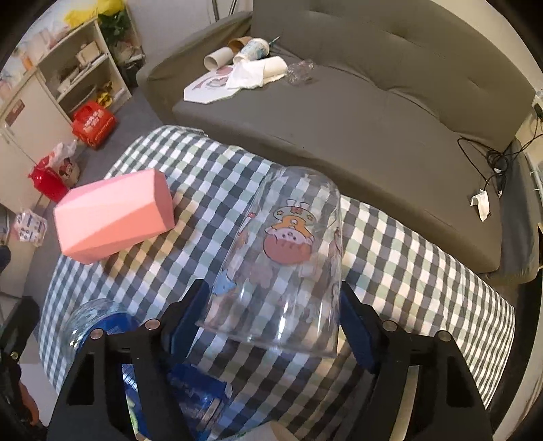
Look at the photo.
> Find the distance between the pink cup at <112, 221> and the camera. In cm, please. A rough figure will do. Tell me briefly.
Its depth is about 11 cm.
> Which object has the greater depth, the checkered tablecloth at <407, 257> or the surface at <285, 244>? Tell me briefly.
Probably the checkered tablecloth at <407, 257>.
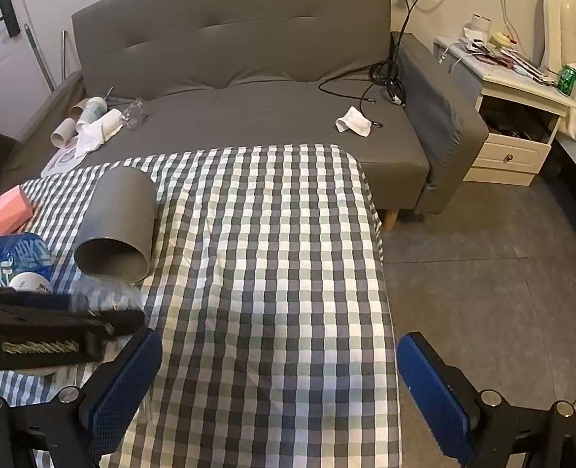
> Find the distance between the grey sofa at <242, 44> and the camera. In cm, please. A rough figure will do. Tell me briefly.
Its depth is about 85 cm.
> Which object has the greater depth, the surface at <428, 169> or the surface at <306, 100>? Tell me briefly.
Probably the surface at <306, 100>.
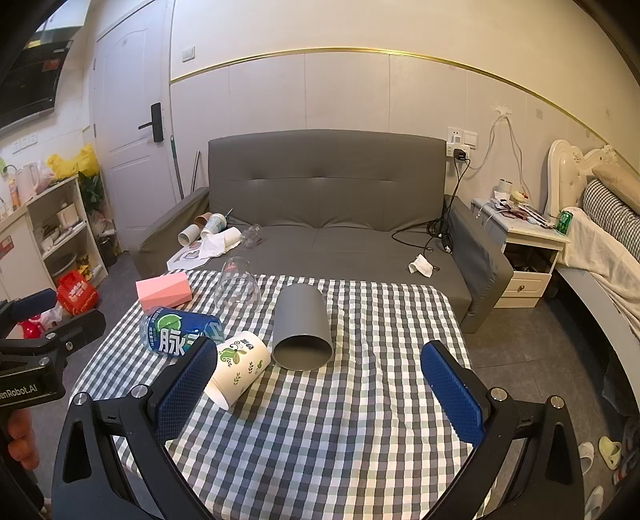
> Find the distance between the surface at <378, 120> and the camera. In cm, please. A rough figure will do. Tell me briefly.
Its depth is about 97 cm.
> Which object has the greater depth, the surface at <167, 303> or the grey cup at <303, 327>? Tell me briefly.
Probably the surface at <167, 303>.
